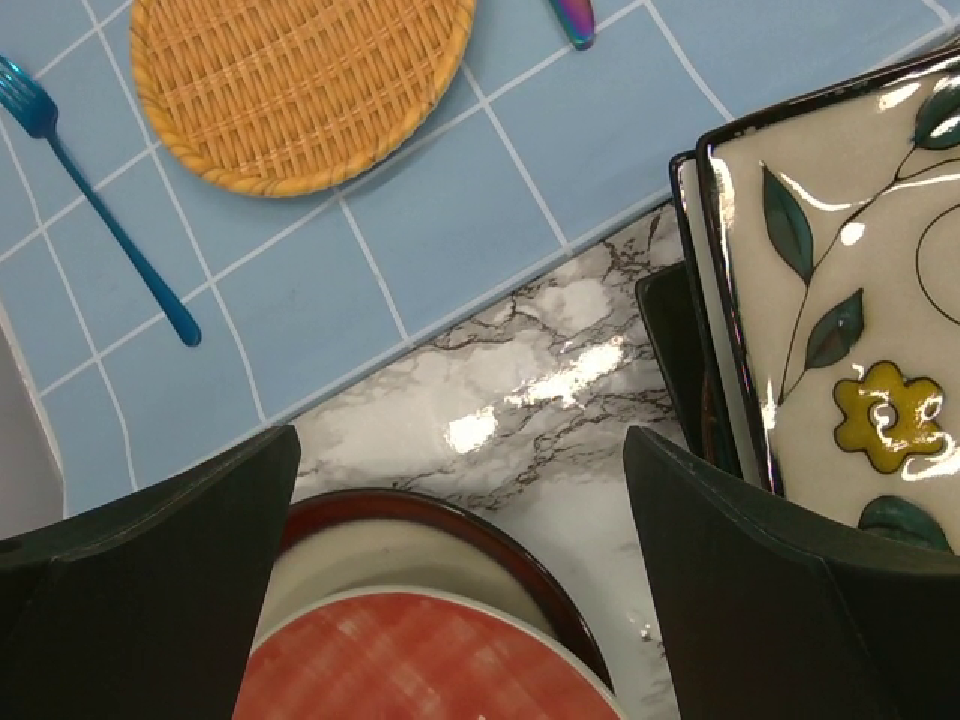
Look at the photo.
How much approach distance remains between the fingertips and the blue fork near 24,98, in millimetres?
243
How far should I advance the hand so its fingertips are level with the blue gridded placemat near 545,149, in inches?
6.4
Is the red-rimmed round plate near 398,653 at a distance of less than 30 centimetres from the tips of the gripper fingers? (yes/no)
Yes
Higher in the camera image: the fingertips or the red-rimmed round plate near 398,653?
The fingertips
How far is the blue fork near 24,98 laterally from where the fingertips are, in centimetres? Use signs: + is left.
25.0
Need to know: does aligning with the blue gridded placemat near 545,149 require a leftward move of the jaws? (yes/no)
No
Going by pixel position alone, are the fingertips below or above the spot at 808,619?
Above
